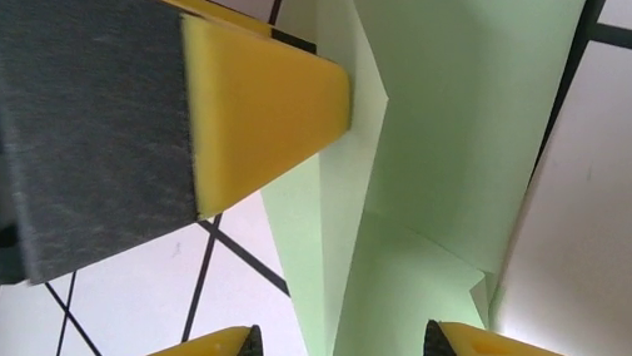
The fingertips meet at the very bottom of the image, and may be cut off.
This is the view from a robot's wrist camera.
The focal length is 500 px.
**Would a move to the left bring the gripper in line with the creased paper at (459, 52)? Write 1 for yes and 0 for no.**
0

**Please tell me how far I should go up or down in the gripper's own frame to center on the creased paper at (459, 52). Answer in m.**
0.042 m up in the tool frame.

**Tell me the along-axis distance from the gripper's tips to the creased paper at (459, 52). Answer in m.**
About 0.060 m.

